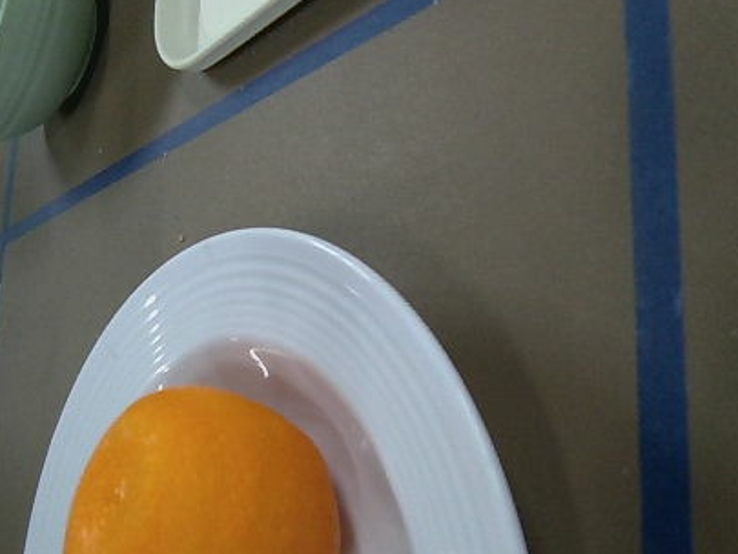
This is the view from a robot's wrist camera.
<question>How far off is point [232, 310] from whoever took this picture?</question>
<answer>23.1 cm.</answer>
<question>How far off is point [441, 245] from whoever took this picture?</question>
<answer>22.3 cm.</answer>
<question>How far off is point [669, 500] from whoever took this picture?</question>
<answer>16.5 cm.</answer>
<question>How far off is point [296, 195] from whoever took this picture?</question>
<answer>27.5 cm.</answer>
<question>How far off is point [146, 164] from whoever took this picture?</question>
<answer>36.0 cm.</answer>
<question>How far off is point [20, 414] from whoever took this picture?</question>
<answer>41.3 cm.</answer>
